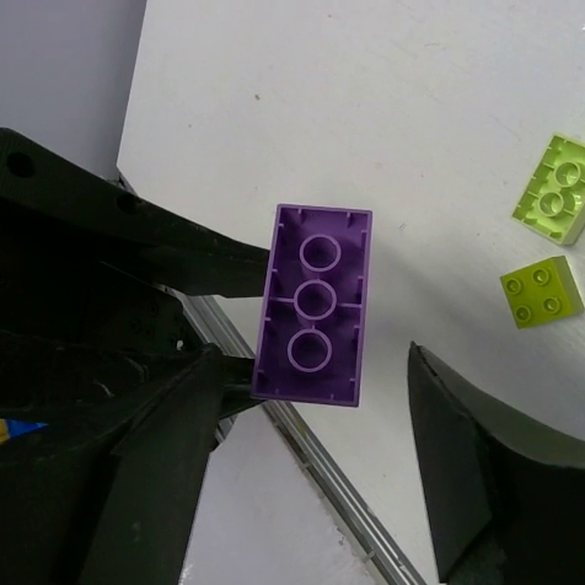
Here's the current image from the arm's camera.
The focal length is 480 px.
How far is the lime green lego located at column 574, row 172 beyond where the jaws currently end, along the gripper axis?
12.2 cm
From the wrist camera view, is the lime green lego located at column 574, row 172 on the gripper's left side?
no
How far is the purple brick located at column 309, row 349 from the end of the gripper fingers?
0.3 cm
